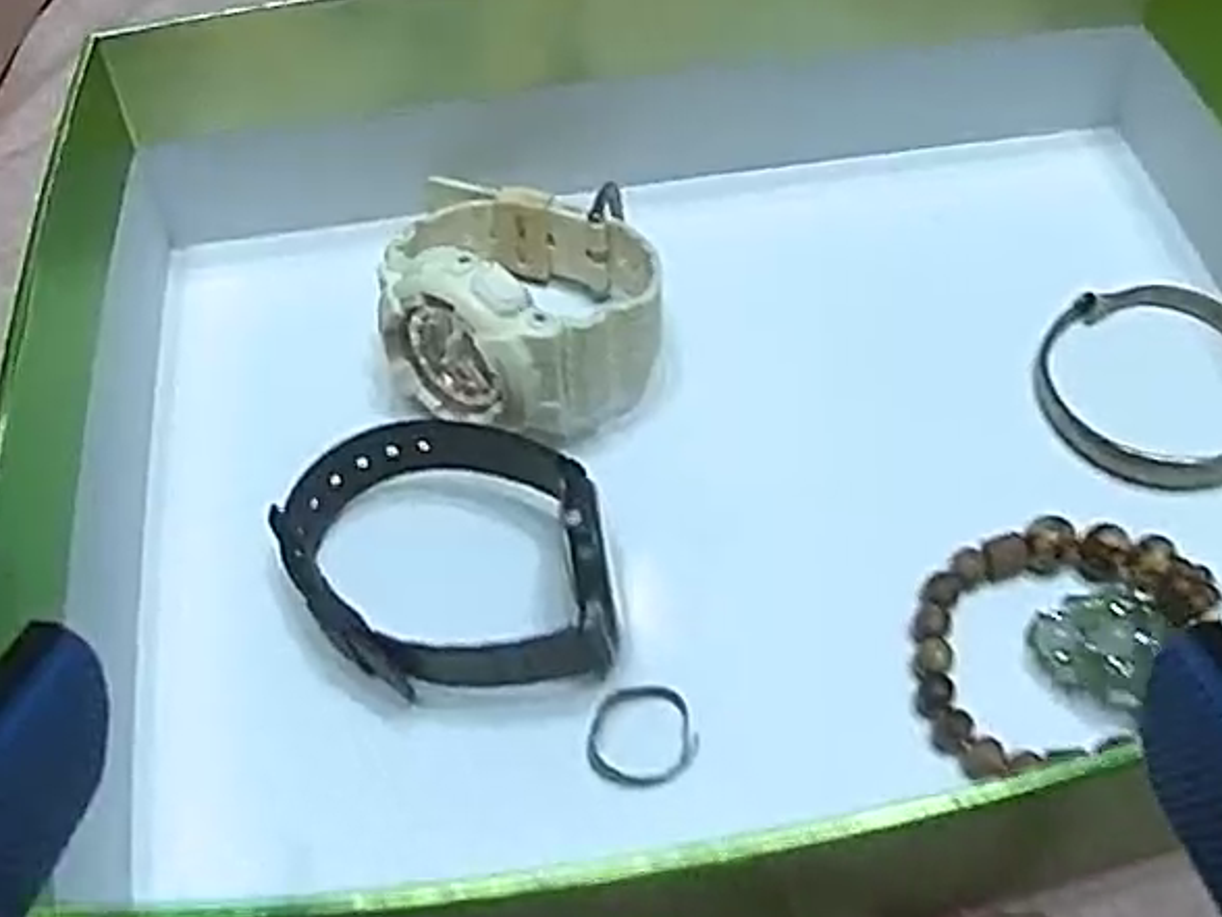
At a 100 mm opening, is the cream plastic watch at pixel (x=520, y=304) narrow enough for the gripper fingers? True or false? true
Against the black strap watch at pixel (x=383, y=454), is the cream plastic watch at pixel (x=520, y=304) down or up in the picture? up
